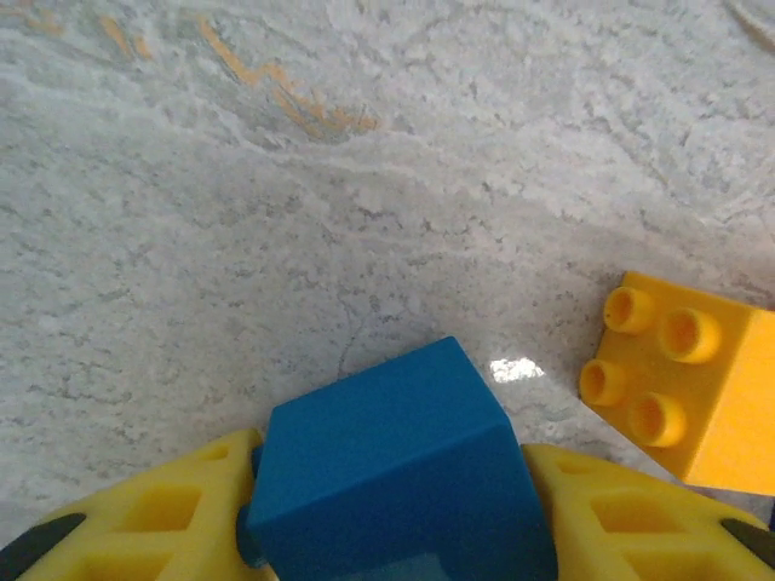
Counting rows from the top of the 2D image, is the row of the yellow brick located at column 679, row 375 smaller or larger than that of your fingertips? The row number is smaller for the yellow brick located at column 679, row 375.
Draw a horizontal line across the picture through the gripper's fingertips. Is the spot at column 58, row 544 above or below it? The spot at column 58, row 544 appears below the gripper's fingertips in the picture.
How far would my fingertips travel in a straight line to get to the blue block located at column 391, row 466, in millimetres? Approximately 30mm.
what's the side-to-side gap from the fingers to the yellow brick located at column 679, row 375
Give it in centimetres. From here, 4.9cm to the right.
